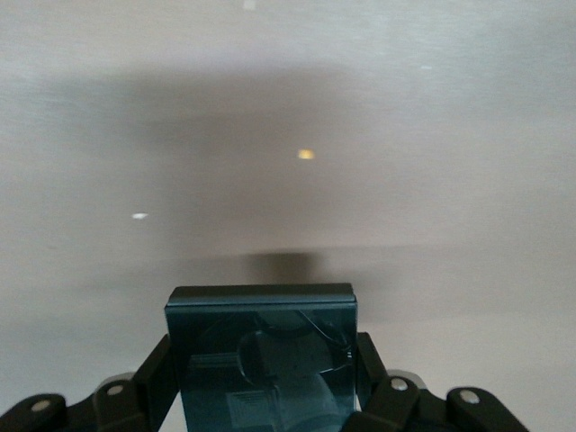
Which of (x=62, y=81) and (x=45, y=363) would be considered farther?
(x=45, y=363)

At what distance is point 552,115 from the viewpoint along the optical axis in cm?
14.9

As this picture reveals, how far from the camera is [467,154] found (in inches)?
6.12

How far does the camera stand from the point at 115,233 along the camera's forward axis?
0.566 feet

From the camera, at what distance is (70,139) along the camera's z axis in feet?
0.511

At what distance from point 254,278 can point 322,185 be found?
60 mm

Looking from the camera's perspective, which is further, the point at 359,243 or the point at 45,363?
the point at 45,363

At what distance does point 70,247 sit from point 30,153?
48 millimetres

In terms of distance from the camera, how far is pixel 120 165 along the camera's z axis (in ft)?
0.524

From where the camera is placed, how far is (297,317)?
13.1 centimetres

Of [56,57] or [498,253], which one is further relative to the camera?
[498,253]

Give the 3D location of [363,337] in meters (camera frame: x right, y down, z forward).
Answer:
(0.031, 0.050, 0.146)

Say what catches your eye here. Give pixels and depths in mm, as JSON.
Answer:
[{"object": "phone", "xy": [264, 359], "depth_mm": 135}]

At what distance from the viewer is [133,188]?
0.538 feet

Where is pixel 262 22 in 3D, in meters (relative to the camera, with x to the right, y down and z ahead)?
(-0.011, -0.077, 0.138)

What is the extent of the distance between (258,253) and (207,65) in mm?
89

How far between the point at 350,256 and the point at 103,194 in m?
0.124

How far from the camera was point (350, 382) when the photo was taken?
13.6 cm
